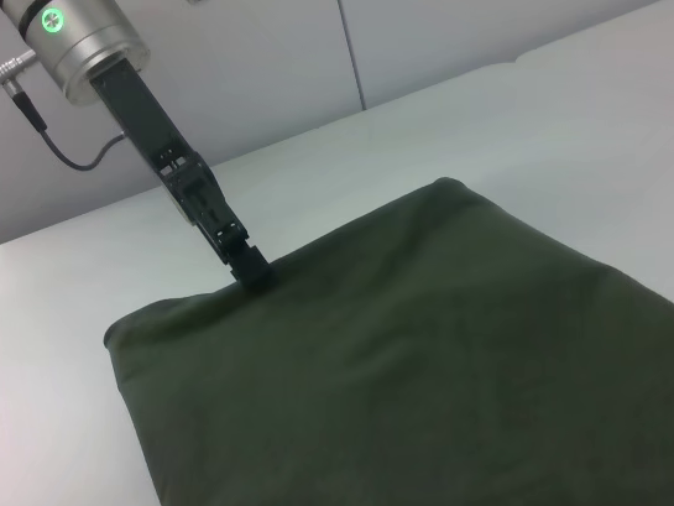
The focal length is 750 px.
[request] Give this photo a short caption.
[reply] Robot gripper over a green cloth
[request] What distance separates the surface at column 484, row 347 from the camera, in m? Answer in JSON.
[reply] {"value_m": 0.36}
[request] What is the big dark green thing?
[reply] It looks like a piece of fabric laid out on the white surface.
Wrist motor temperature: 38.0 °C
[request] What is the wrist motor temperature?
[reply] The wrist motor temperature is 38.0 °C.
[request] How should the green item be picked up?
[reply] Pinch an edge and lift gently
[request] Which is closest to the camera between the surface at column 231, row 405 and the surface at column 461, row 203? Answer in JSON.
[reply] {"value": "surface at column 231, row 405"}
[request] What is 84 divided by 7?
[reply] 12
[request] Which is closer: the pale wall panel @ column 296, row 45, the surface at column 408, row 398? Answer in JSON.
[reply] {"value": "surface at column 408, row 398"}
